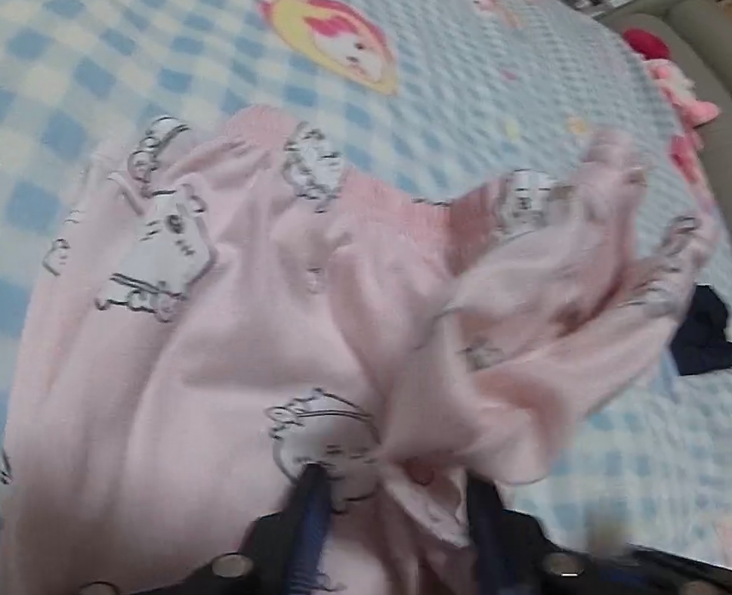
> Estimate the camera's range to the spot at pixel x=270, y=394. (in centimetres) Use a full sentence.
Measured from the camera, the spot at pixel x=270, y=394 is 12.7 centimetres away.
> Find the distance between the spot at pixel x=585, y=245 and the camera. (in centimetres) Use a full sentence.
The range from the camera to the spot at pixel x=585, y=245 is 12.1 centimetres.
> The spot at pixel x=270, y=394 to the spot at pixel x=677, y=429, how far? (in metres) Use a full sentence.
Measured in 3D, the distance from the spot at pixel x=270, y=394 to the spot at pixel x=677, y=429 is 0.375 metres.
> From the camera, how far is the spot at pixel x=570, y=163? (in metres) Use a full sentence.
The distance from the camera to the spot at pixel x=570, y=163 is 0.471 metres.
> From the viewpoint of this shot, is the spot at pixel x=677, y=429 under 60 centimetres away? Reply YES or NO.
YES.
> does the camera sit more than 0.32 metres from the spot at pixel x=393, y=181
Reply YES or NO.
NO.
